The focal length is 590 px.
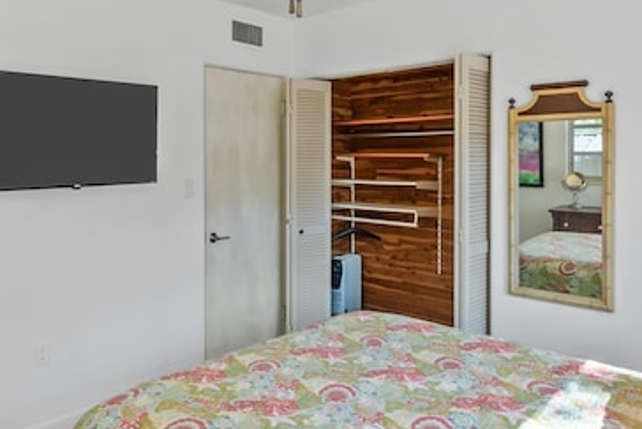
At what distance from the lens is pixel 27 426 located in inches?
113

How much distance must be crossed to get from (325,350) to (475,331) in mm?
1427

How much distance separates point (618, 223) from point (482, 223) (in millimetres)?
660

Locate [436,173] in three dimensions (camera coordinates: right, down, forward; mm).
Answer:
(865, -315, 4679)

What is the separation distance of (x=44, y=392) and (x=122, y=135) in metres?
1.40

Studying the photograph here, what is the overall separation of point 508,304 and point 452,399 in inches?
67.4

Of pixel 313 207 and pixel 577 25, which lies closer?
pixel 577 25

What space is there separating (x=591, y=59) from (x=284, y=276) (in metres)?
2.32

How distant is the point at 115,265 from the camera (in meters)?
3.21

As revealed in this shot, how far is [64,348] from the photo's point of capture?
9.84 feet

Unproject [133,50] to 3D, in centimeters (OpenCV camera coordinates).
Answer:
(-106, -93, 323)

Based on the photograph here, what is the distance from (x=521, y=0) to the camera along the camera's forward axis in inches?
130

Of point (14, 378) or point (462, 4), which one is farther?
point (462, 4)

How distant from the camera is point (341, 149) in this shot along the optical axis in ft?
16.9

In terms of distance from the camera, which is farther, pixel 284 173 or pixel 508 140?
pixel 284 173

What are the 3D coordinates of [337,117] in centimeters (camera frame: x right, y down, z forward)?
(13, -83, 508)

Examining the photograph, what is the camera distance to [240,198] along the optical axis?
3.98 metres

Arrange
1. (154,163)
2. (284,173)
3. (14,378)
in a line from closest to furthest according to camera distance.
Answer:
(14,378)
(154,163)
(284,173)

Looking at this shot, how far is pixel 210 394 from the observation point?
181 cm

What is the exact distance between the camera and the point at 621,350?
3.10 m

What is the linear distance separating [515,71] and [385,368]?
1.98 metres

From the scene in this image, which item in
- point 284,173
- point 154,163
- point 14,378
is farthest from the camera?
point 284,173

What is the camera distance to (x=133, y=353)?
3326mm
